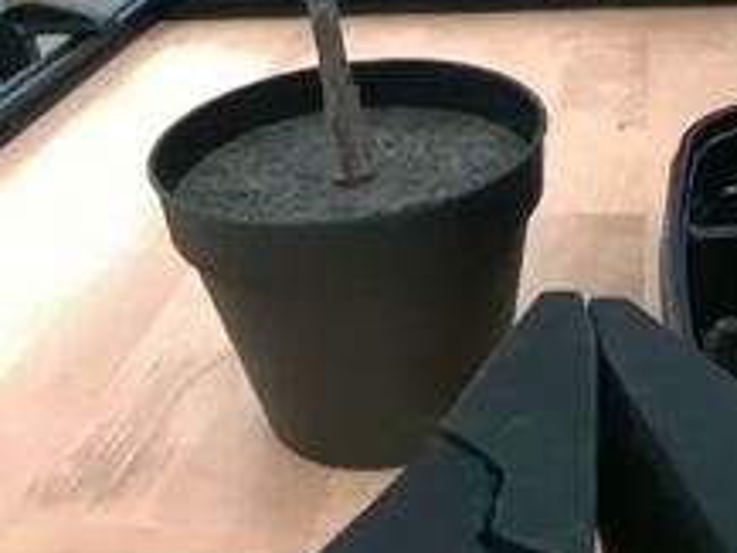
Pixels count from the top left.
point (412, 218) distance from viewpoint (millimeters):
292
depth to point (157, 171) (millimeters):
331
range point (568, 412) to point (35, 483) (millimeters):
322
